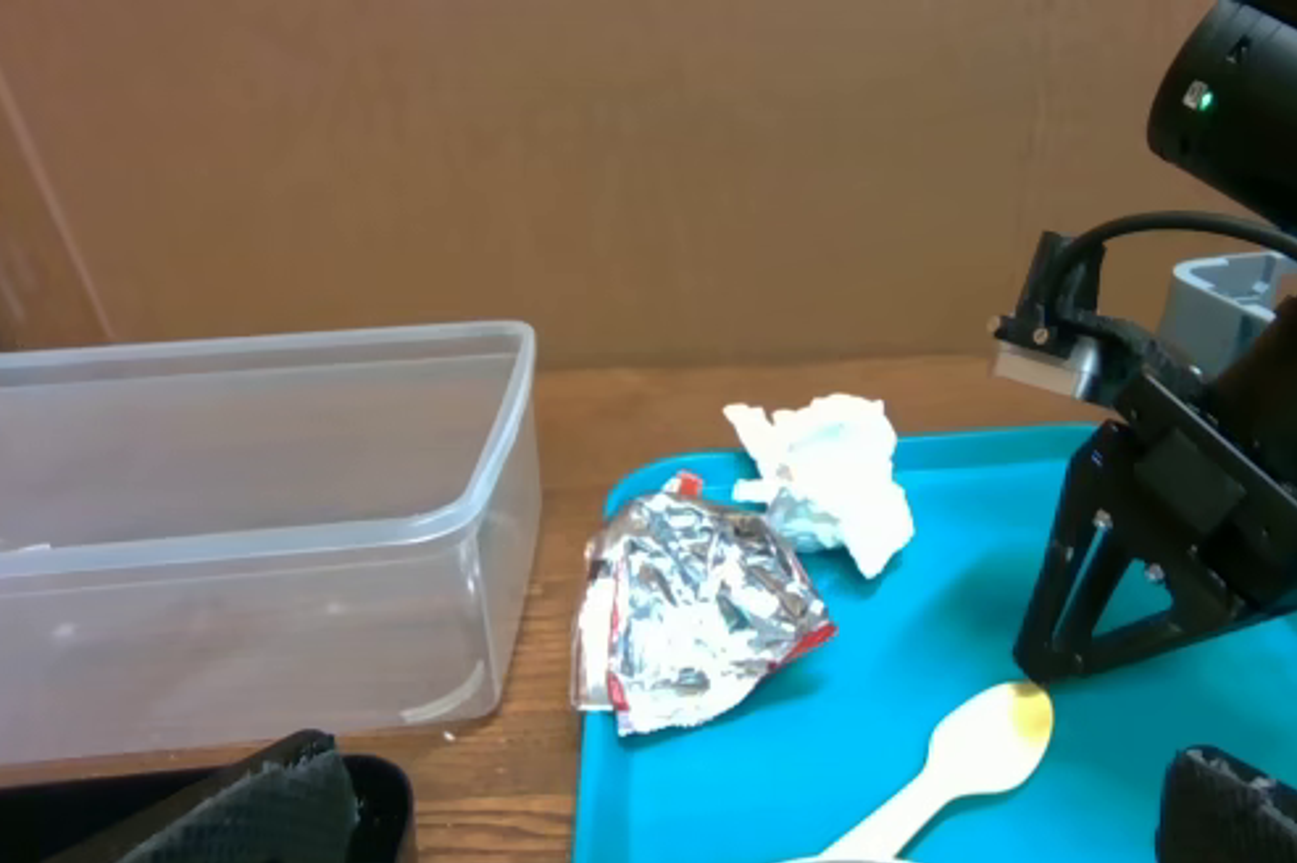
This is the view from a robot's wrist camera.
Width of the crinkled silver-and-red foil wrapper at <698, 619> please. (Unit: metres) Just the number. 0.092
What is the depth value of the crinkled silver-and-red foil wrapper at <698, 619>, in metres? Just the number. 0.318
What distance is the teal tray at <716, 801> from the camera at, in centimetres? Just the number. 28.9
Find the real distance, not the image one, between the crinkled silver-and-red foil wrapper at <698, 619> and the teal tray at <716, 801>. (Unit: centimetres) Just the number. 6.4
